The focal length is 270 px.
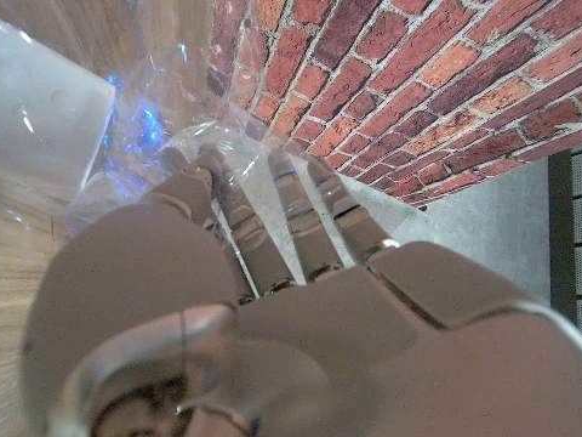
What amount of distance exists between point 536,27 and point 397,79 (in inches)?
7.74

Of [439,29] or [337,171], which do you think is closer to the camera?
[439,29]

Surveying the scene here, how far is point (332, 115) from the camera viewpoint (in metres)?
0.72

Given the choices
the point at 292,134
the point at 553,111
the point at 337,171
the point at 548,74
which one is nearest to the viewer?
the point at 548,74

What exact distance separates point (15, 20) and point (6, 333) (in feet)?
0.66

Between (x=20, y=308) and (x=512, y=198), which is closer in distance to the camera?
(x=20, y=308)

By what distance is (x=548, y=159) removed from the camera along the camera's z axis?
56.97 inches

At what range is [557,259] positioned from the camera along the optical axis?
4.296 feet

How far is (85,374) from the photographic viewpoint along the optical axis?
0.04 m

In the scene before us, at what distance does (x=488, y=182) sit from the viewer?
1.28m

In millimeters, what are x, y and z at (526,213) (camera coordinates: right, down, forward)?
(1004, -20, 1331)

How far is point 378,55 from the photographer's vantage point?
1.806 feet

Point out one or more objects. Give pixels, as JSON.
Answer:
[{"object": "cellophane", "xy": [192, 128]}, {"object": "box", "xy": [5, 109]}]

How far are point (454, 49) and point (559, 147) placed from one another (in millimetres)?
357

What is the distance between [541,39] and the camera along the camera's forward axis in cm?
49.1

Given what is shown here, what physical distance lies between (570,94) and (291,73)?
51.8 centimetres

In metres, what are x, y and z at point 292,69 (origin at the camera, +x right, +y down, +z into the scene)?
(-0.001, -0.301, 0.609)

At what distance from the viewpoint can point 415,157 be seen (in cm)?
82.1
